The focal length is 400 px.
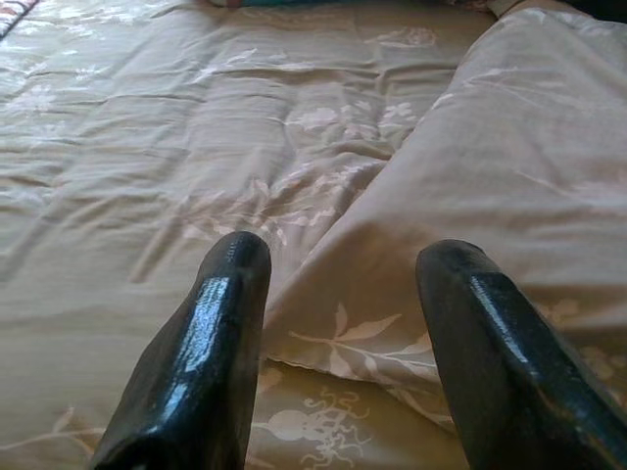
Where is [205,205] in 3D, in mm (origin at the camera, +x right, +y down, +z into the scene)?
(-128, -36, 456)

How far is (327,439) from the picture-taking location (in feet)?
0.96

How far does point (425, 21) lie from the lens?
2.719 ft

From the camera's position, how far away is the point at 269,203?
461 mm

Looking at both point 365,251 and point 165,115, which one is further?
point 165,115

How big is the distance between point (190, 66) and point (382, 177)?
1.623 feet

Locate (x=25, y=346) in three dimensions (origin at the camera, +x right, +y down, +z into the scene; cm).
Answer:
(-24.9, 9.4, 33.7)

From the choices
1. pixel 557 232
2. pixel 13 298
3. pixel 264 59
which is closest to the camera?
pixel 557 232

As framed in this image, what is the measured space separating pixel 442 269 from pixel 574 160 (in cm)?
33.1

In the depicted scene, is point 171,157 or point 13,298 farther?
point 171,157

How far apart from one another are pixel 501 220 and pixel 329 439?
0.21m

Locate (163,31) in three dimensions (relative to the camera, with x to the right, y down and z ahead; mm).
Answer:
(-303, -405, 775)

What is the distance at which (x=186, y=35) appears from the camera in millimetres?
766

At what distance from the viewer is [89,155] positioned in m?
0.52

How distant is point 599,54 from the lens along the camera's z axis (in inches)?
19.32

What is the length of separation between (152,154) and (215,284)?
50.5 cm

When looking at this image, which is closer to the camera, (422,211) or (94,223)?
(422,211)

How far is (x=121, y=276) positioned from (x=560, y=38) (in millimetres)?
608

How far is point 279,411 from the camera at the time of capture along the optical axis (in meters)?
0.30

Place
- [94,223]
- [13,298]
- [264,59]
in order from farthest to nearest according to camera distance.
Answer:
[264,59]
[94,223]
[13,298]

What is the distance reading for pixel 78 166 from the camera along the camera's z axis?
0.50 meters

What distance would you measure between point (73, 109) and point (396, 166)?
1.669ft

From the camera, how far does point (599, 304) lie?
247 mm
